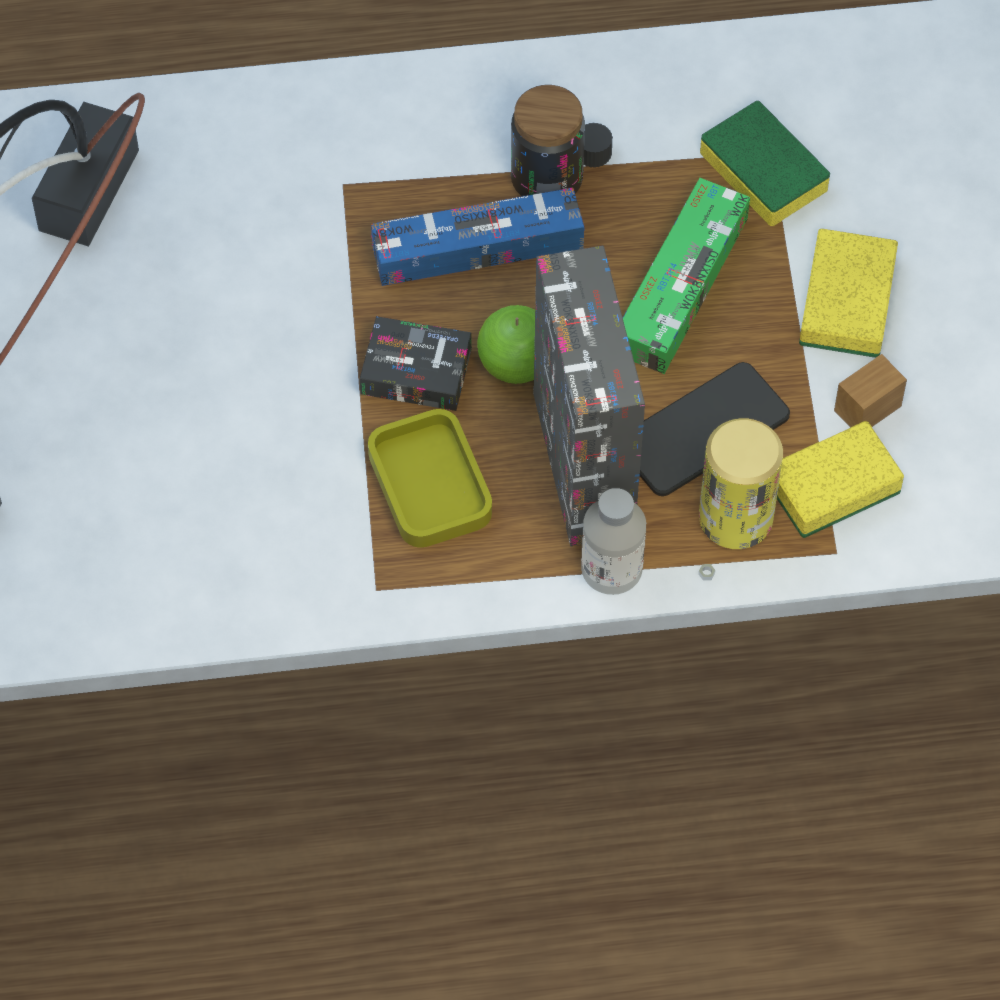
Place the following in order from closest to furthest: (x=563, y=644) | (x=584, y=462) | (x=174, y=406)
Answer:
1. (x=584, y=462)
2. (x=174, y=406)
3. (x=563, y=644)

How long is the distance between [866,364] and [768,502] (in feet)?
0.611

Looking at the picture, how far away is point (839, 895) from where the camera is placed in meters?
3.519

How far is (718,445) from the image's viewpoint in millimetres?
2749

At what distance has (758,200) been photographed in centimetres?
300.0

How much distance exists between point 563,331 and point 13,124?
50.8 cm

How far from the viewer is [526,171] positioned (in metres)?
2.981

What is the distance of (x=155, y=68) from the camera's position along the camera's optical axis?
160.79 inches

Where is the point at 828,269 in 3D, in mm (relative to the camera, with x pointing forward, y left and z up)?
(2952, -302, 212)

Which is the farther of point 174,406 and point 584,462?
point 174,406

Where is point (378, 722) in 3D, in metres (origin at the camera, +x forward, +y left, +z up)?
(3.623, 0.137, -0.251)

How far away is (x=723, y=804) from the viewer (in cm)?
357.3

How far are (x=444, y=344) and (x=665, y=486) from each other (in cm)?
24.2

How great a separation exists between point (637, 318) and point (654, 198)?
0.165 m

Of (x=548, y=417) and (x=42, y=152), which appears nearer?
(x=548, y=417)

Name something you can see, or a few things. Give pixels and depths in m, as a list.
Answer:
- jar (547,141): 2.934 m
- can (740,483): 2.735 m

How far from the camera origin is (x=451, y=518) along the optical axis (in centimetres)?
285.0

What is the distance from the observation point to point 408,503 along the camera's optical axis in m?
2.857
